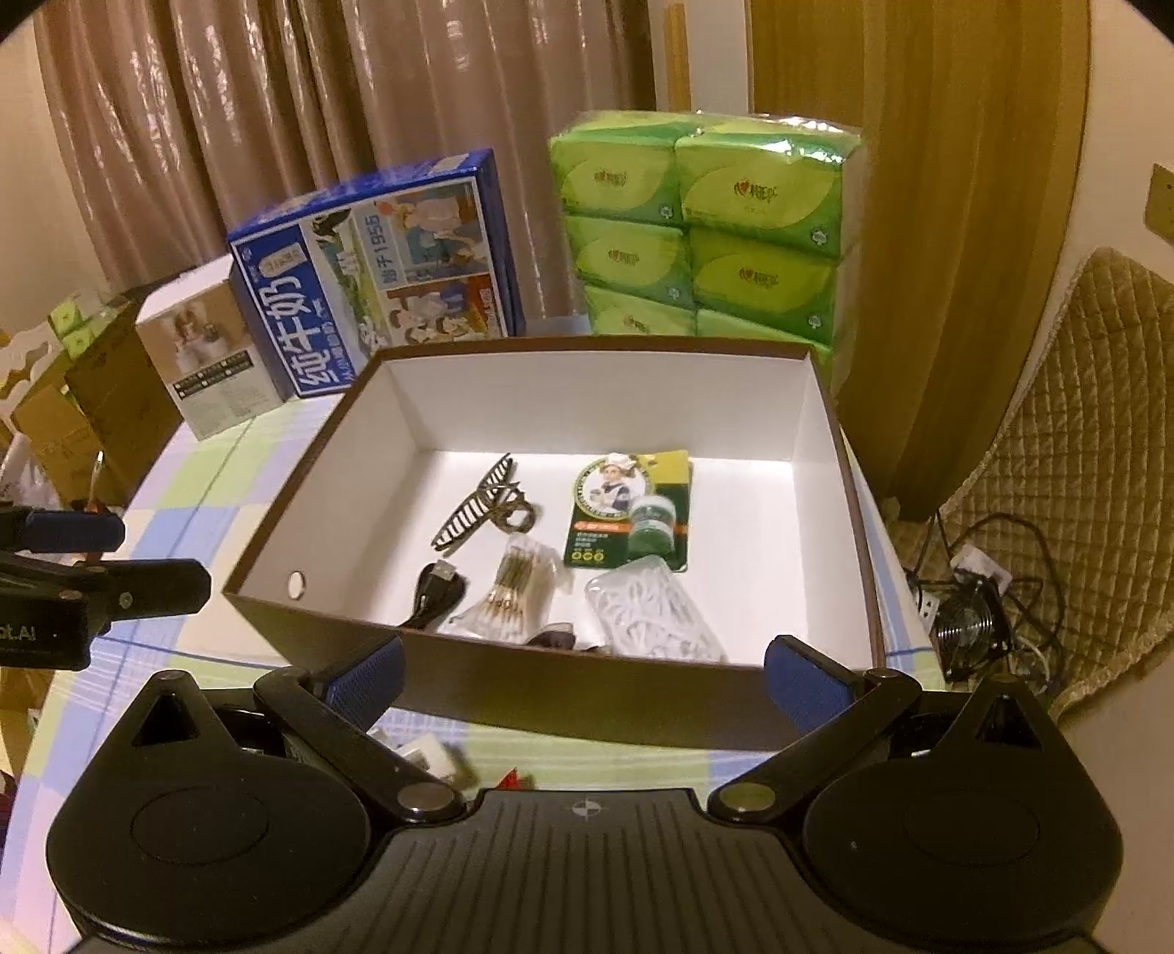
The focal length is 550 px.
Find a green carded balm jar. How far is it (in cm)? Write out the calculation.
Position in the image: (654, 514)
Edge pixels: (630, 526), (675, 528)
Apparent size = √((675 − 630)² + (528 − 526)²) = 45 px
Physical size ≈ 3.1 cm
Depth = focal length × physical size / apparent size = 550 × 3.1 / 45 = 37.9 cm
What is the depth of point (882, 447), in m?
0.789
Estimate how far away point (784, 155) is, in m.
0.305
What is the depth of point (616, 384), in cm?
41.1
